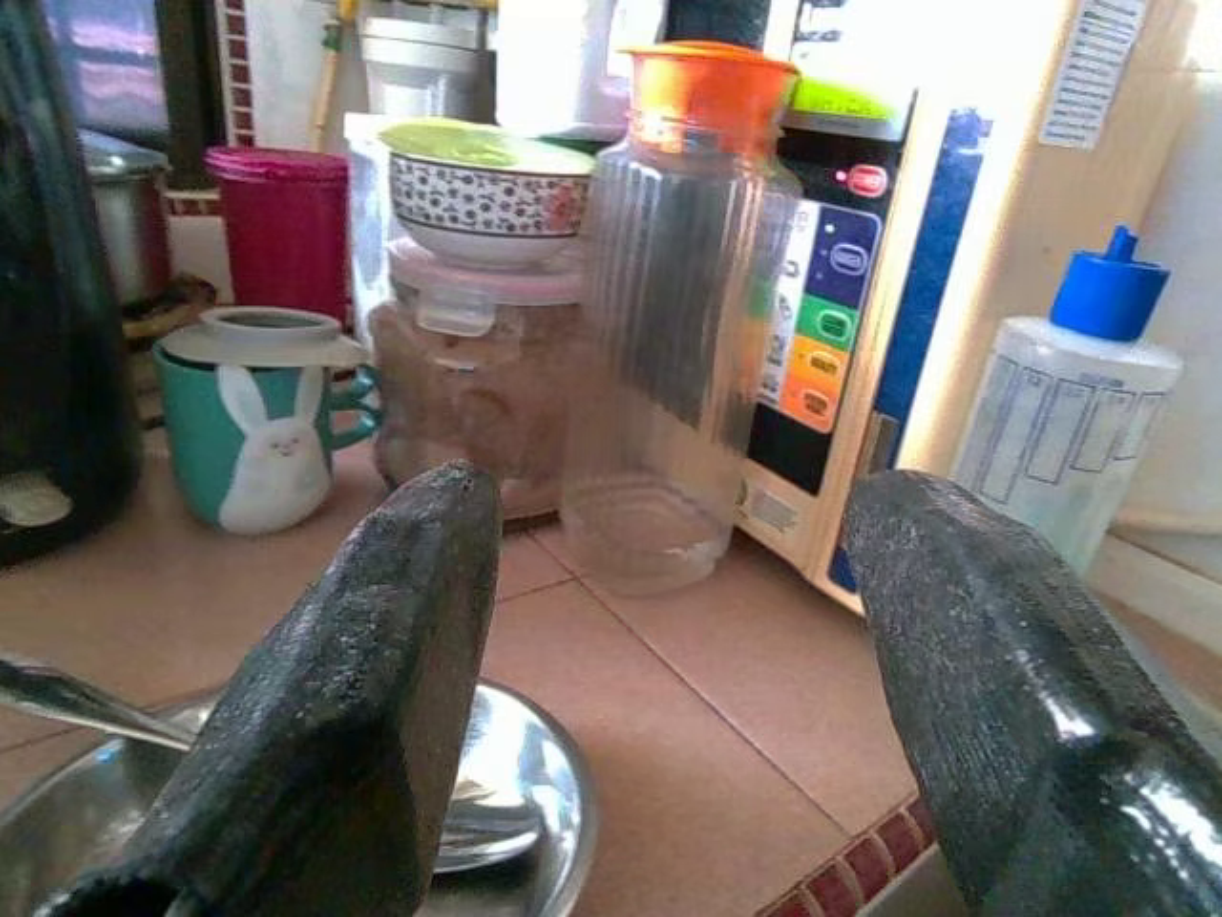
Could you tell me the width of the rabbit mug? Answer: Best guess: 10.4 cm.
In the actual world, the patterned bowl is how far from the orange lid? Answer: I get 11.2 cm.
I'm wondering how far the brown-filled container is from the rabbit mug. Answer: approx 9.2 cm
